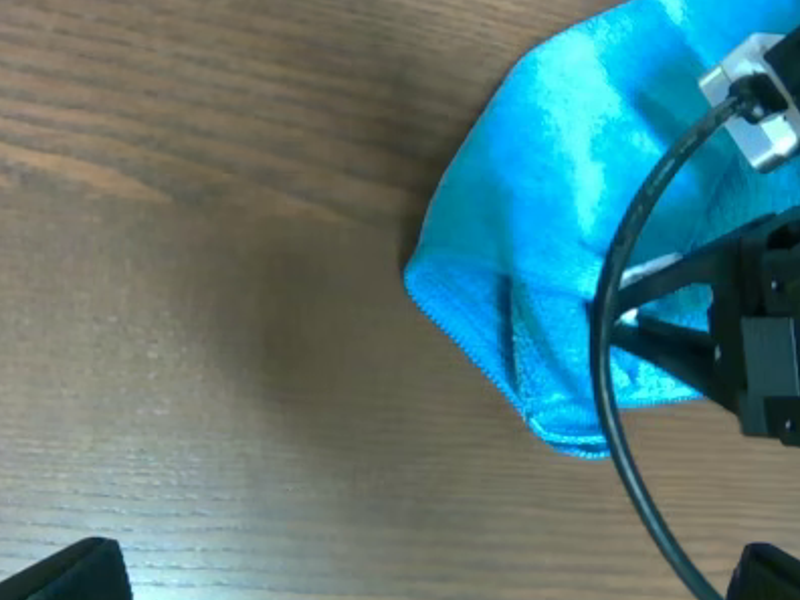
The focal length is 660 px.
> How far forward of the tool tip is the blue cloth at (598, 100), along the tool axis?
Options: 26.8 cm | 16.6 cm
26.8 cm
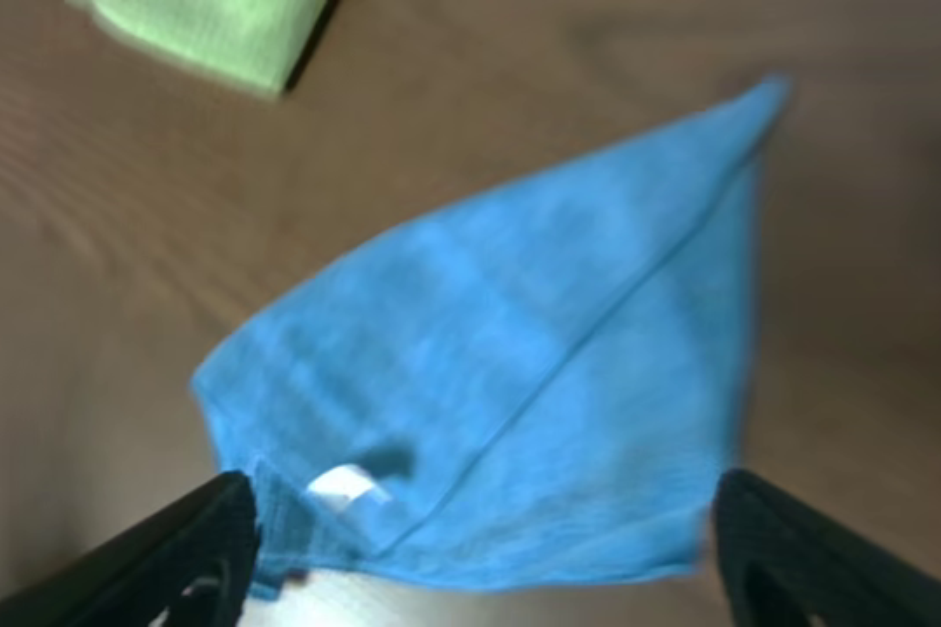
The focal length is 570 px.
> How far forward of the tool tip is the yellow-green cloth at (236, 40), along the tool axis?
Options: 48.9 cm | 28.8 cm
28.8 cm
